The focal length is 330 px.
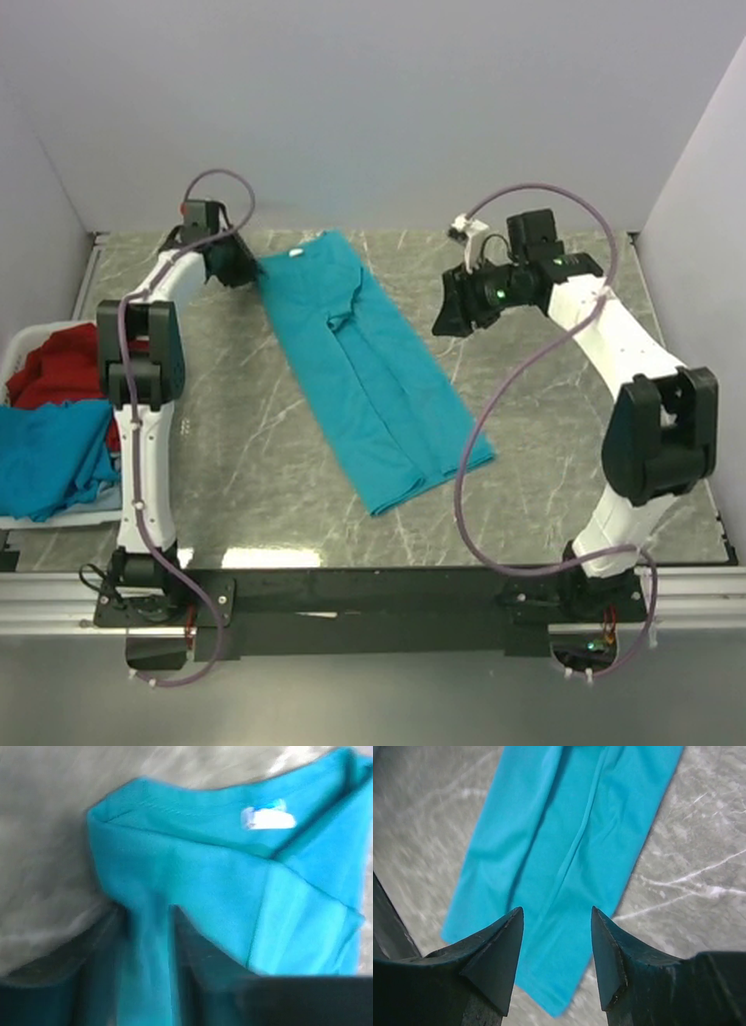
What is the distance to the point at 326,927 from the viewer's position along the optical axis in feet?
0.83

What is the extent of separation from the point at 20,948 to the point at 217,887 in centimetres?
9.9

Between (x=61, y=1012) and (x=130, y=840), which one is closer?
(x=61, y=1012)

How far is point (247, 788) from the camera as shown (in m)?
0.18

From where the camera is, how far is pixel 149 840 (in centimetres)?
14.9

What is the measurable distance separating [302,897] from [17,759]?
0.606ft

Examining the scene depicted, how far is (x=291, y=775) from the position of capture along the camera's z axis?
0.665 feet

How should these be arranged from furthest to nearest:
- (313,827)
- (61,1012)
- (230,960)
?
(313,827) → (230,960) → (61,1012)

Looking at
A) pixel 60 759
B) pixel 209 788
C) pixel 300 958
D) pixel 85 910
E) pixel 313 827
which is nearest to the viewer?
pixel 60 759

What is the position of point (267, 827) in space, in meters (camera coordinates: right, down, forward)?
(0.046, -0.033, 0.193)

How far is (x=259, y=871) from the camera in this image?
19.3 centimetres

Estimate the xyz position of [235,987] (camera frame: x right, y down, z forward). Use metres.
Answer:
(0.005, 0.011, 0.037)

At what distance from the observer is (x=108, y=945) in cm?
10.4

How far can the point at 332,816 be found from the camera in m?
0.22

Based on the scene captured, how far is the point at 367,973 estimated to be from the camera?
0.35 metres

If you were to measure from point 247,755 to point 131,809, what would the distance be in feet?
0.25

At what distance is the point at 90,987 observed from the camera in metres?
0.08

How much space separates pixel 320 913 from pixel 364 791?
88 millimetres

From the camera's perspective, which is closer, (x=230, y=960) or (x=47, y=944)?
(x=230, y=960)

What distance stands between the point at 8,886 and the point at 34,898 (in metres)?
0.01

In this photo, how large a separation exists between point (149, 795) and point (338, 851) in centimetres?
15.0

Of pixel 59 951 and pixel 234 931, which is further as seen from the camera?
pixel 234 931

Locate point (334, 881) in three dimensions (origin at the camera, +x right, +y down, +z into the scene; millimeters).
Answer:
(104, -3, 243)
